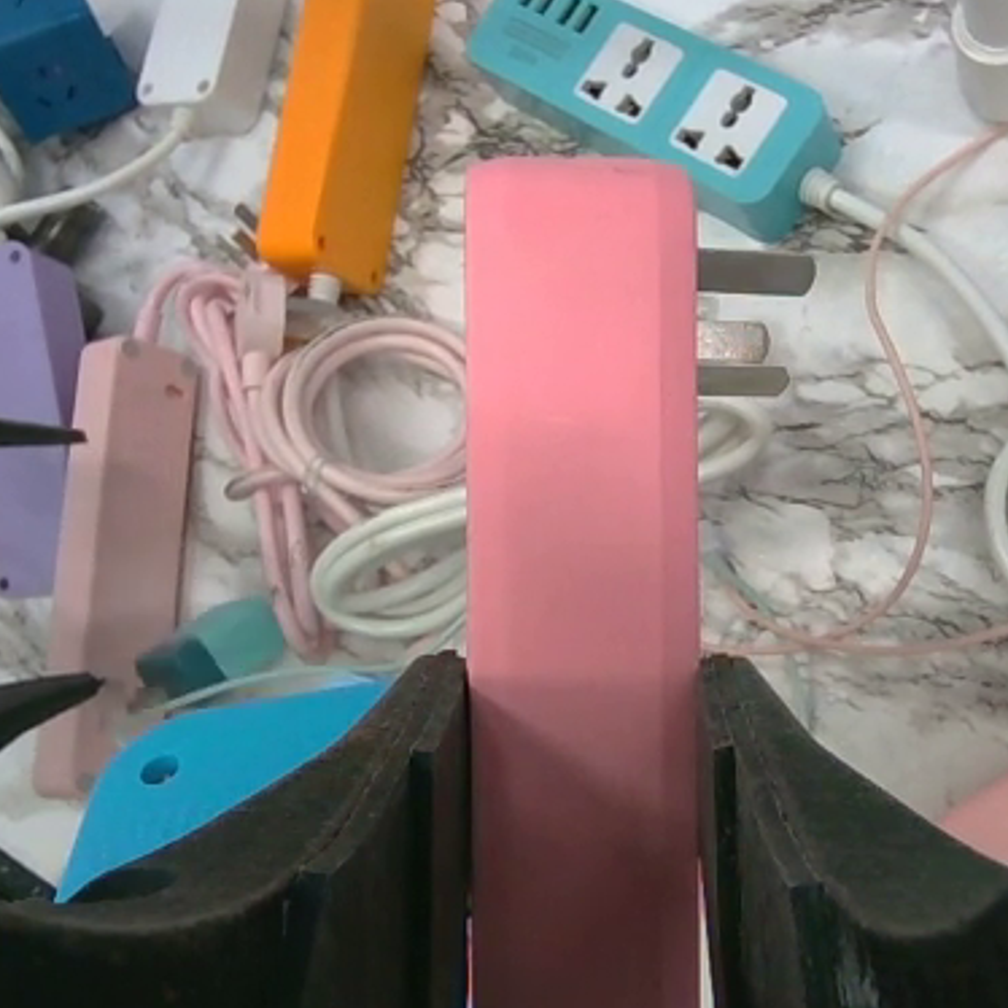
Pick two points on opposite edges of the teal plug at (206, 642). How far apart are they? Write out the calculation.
Real size: about 2.7 cm
Edges: (199, 617), (219, 682)
Size in pixels = sqrt((219 - 199)^2 + (682 - 617)^2) = 68 px
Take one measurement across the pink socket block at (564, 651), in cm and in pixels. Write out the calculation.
Real size: about 2.8 cm
Edges: (469, 652), (698, 650)
Size in pixels = sqrt((698 - 469)^2 + (652 - 650)^2) = 229 px
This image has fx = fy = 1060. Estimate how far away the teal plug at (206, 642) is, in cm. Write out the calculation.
Distance from the camera = focal length * real size / size in pixels = 1060 * 2.7 / 68 = 42.1 cm
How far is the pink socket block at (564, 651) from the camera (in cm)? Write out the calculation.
Distance from the camera = focal length * real size / size in pixels = 1060 * 2.8 / 229 = 13.0 cm
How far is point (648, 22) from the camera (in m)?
0.407
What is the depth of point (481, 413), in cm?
13.2
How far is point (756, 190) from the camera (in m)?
0.377
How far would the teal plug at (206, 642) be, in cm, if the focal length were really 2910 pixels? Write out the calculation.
Distance from the camera = focal length * real size / size in pixels = 2910 * 2.7 / 68 = 115.5 cm
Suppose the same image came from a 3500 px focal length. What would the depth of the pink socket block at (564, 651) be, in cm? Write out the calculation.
Distance from the camera = focal length * real size / size in pixels = 3500 * 2.8 / 229 = 42.8 cm
